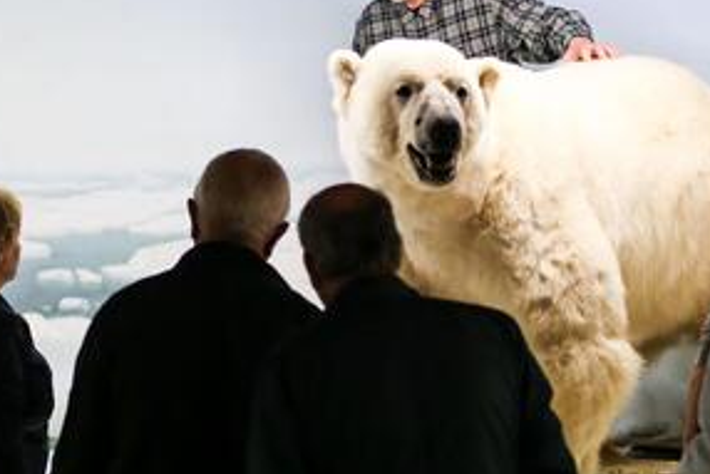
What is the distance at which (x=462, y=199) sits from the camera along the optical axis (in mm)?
5042

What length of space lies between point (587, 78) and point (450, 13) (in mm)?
414

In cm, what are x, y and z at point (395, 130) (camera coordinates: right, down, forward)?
(10, -28, 499)

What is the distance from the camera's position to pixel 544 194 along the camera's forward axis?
5.08 metres

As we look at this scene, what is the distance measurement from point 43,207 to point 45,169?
9 centimetres

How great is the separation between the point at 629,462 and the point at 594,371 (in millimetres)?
272

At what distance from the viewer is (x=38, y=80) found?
486 cm

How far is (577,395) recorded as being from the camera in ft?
16.6

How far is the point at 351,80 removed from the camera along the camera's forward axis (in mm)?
4969

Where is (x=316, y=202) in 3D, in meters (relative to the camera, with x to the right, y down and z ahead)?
(-0.07, -0.06, 3.40)

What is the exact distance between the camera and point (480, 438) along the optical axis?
3.18 m

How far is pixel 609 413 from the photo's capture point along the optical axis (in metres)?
5.07

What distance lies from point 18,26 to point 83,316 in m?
0.76

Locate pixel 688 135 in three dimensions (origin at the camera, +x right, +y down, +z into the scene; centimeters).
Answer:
(88, -27, 515)

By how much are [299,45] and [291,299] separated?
145 centimetres

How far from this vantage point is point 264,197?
3700mm

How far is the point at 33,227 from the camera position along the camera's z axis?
4.81 m

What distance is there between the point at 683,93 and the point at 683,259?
439mm
